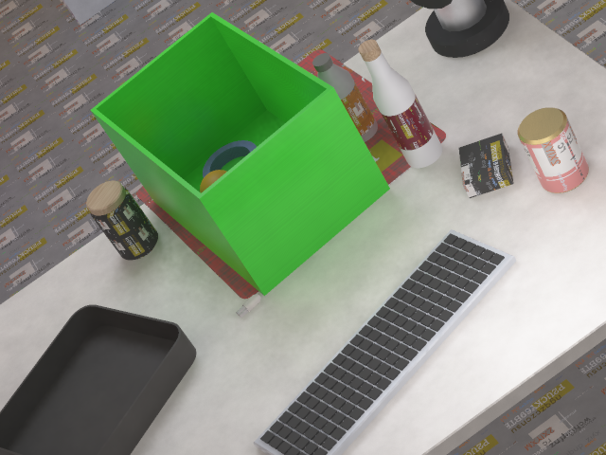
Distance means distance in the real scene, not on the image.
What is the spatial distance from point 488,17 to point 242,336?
68.3 centimetres

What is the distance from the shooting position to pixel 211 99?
276.4 centimetres

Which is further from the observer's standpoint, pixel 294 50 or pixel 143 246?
pixel 294 50

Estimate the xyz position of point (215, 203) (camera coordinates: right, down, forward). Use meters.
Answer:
(-0.128, -0.035, 2.387)

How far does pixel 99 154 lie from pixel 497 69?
5.633ft

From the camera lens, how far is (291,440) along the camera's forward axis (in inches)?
88.66

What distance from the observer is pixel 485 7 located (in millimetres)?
2706

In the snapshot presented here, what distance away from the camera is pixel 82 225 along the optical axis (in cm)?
396.6

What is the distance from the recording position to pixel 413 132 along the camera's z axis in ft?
8.22

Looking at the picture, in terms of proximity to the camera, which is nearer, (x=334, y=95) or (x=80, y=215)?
(x=334, y=95)

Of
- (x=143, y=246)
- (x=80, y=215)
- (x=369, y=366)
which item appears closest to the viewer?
(x=369, y=366)

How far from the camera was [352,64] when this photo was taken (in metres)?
2.82

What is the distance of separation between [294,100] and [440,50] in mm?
273

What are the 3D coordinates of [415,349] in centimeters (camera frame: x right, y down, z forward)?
(15.6, 16.9, 227.4)

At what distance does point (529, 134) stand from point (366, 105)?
1.277 feet

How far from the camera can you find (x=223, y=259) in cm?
258.8

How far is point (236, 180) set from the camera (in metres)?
2.39
